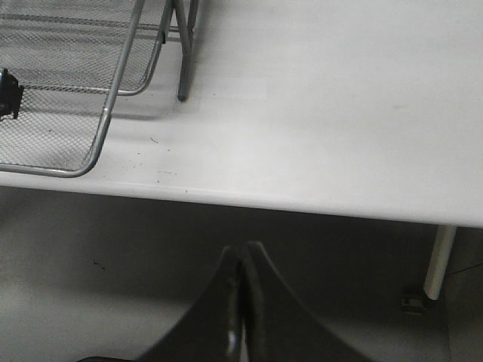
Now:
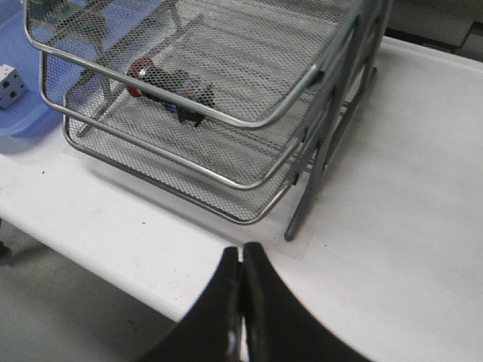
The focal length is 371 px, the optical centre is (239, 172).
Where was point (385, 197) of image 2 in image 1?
[250, 41]
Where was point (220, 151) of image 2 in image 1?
[96, 48]
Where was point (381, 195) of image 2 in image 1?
[247, 41]
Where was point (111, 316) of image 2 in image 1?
[74, 267]
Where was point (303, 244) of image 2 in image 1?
[196, 100]
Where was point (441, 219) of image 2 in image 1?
[297, 43]
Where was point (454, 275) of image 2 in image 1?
[314, 80]
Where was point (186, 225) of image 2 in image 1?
[90, 121]
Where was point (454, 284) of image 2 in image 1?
[316, 87]
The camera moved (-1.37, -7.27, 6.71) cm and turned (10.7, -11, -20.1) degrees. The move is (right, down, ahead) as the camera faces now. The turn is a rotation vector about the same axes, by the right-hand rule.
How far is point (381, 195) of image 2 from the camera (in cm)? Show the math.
Same point in image 1: (247, 41)
Lens distortion: small
Without the rotation = (247, 41) rotated by (-10.7, 11, 20.1) degrees = (349, 134)
Disparity in y = 134 - 195 = -61 px
Pixels from centre = 134 - 172 = -38 px
Depth = (focal length × move down - pixels from centre × move ahead) / disparity = (371 × (-7.27) - (-38) × 6.71) / (-61) = (-2697.17 - (-254.98)) / (-61) = -2442.19 / (-61) = 40.0 cm
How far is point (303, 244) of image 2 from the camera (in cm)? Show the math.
Same point in image 1: (196, 100)
Lens distortion: small
Without the rotation = (196, 100) rotated by (-10.7, 11, 20.1) degrees = (281, 171)
Disparity in y = 171 - 244 = -73 px
Pixels from centre = 171 - 172 = -1 px
Depth = (focal length × move down - pixels from centre × move ahead) / disparity = (371 × (-7.27) - (-1) × 6.71) / (-73) = (-2697.17 - (-6.71)) / (-73) = -2690.46 / (-73) = 36.9 cm
